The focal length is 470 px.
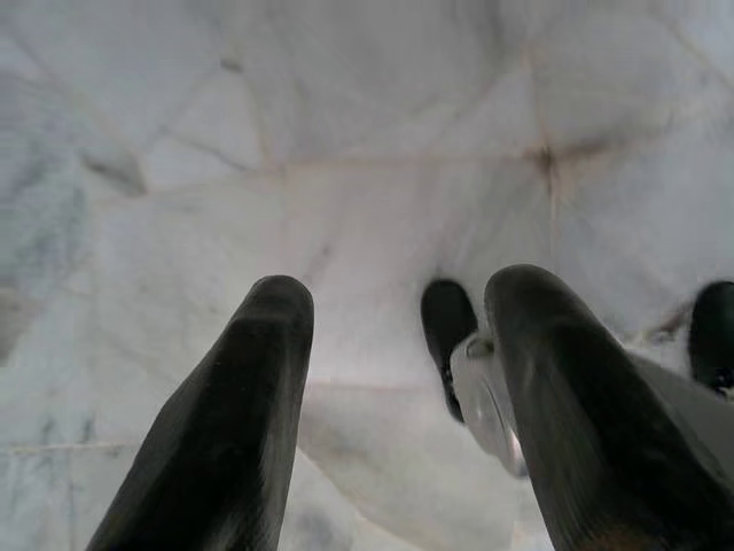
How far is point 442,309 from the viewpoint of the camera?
2.051 ft

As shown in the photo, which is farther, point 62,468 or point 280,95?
point 62,468

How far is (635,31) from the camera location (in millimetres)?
616

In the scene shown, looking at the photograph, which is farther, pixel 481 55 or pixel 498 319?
pixel 481 55

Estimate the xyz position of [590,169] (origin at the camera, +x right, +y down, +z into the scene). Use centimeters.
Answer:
(29.0, -13.9, 61.9)

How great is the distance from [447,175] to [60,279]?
61.2 centimetres

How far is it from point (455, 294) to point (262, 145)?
346 mm

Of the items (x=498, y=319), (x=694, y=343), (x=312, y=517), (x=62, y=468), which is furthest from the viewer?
(x=62, y=468)

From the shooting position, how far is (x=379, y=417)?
66.5 centimetres

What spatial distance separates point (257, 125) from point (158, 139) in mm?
156

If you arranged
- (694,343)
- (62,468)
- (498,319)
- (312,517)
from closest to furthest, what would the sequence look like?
(498,319) → (694,343) → (312,517) → (62,468)

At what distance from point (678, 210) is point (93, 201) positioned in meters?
0.832

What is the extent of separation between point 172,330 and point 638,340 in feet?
2.156

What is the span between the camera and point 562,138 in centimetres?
62.4

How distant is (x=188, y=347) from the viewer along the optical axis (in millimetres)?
704

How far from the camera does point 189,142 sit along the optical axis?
689 mm

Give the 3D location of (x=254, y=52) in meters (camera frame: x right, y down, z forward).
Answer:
(-0.168, -0.320, 0.674)

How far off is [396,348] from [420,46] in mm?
419

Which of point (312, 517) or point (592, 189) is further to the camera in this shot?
point (312, 517)

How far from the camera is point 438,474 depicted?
656mm

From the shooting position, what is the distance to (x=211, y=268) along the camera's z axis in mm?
691

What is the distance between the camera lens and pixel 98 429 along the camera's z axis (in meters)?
0.732

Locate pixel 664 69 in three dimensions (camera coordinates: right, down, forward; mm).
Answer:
(385, -269, 612)
